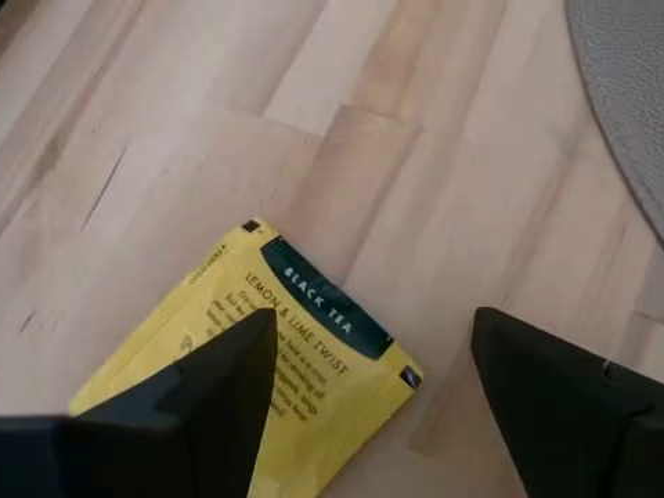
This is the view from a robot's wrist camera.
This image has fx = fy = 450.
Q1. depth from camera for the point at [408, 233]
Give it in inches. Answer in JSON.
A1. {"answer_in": 4.6}

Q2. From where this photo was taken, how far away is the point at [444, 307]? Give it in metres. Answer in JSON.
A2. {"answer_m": 0.109}

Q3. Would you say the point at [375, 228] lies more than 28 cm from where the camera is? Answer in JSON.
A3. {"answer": false}

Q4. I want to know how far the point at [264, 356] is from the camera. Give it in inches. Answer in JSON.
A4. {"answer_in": 3.6}

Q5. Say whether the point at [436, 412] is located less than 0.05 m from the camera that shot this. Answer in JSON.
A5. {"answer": false}

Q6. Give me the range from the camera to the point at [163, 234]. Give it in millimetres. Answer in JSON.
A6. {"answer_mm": 131}

